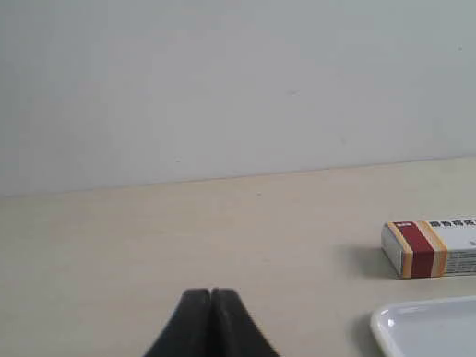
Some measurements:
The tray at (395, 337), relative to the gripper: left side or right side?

right

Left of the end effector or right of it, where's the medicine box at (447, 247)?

right

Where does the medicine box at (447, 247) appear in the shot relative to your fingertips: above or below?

above

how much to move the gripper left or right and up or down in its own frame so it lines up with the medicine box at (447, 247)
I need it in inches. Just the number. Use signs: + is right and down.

(8.7, 4.7)

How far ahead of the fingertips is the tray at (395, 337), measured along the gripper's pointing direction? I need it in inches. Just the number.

8.2

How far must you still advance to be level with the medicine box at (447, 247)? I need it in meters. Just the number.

0.286

